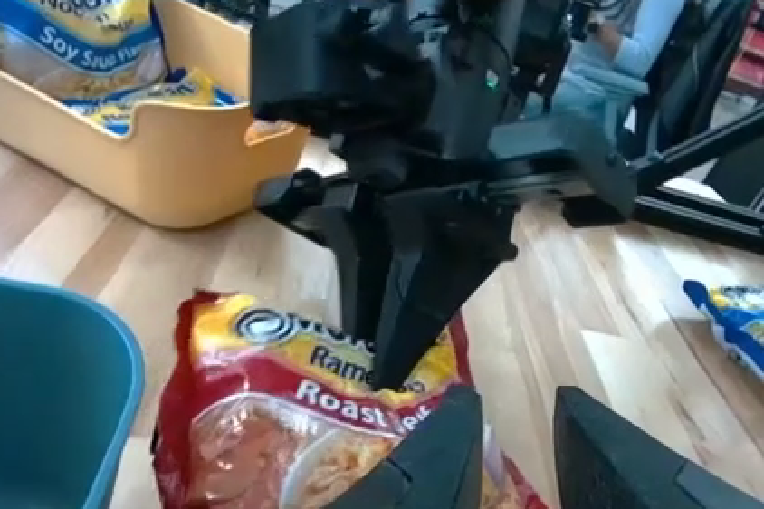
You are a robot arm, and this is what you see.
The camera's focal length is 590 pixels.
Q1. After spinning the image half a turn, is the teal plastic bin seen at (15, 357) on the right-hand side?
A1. yes

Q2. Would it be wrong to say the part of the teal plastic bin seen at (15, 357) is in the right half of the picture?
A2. yes

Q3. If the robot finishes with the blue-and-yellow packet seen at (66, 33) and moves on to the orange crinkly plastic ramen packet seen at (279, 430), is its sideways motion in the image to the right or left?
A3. right

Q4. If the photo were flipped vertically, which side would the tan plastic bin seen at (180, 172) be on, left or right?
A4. left

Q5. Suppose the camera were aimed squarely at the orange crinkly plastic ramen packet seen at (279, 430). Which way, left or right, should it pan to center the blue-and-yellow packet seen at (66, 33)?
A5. left

